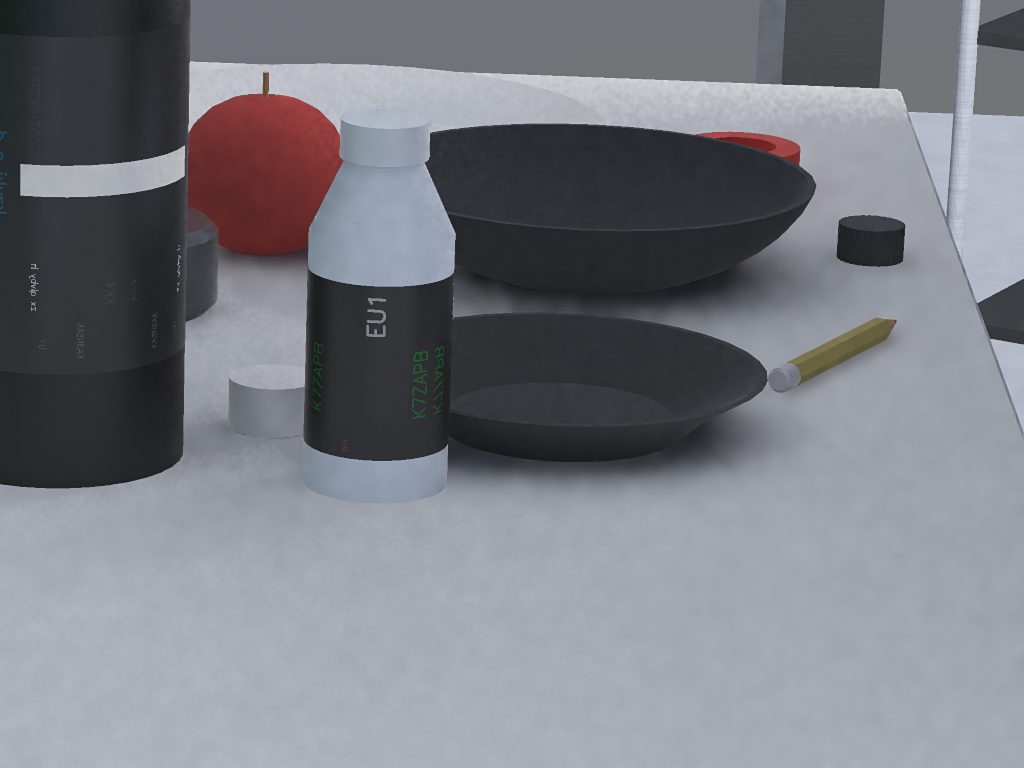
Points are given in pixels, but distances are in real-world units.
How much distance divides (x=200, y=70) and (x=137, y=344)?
0.666 m

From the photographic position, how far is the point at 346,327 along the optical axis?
4.596 ft

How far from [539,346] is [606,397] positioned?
42 mm

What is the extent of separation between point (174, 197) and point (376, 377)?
0.304 ft

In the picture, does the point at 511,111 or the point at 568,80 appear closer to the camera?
the point at 511,111

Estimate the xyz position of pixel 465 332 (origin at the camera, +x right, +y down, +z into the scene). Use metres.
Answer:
(-0.017, -0.019, 1.558)

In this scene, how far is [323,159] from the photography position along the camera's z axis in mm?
1700

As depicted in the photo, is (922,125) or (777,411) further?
(922,125)

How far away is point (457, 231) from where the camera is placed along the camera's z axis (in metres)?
1.647

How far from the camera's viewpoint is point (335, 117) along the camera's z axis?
6.429 feet

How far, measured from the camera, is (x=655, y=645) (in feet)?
4.235

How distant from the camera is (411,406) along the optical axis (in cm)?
140.9

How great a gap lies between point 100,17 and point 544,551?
0.227 meters

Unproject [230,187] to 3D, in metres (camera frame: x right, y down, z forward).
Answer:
(-0.113, -0.079, 1.692)

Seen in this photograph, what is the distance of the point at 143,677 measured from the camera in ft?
4.092

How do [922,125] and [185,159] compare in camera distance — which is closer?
[185,159]

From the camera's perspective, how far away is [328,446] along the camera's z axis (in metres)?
1.416

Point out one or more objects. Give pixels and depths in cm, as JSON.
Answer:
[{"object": "pencil", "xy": [830, 354], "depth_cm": 158.9}, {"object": "bowl", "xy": [609, 196], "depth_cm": 178.8}]
